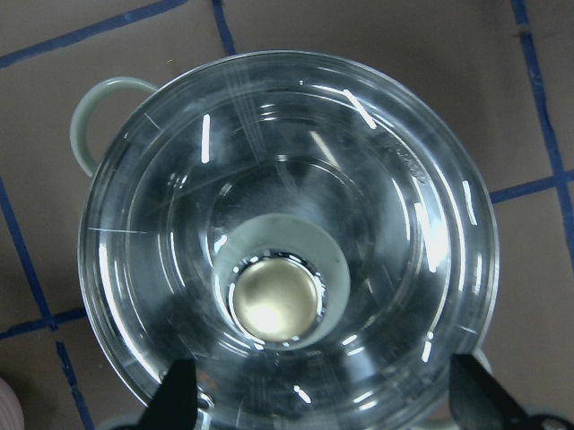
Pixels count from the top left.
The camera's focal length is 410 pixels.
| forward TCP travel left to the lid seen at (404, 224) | 13 cm |
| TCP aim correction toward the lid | 7 cm to the right; 4 cm up |
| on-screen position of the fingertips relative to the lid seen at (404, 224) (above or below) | below |
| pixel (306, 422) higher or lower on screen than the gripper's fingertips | lower |
